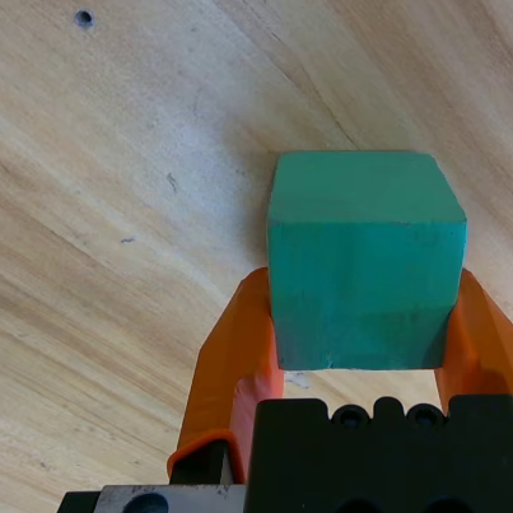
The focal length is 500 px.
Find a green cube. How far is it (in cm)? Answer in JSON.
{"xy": [368, 224], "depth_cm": 9.8}
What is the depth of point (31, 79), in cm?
12.1
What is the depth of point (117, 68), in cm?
12.0
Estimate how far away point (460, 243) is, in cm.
10.0
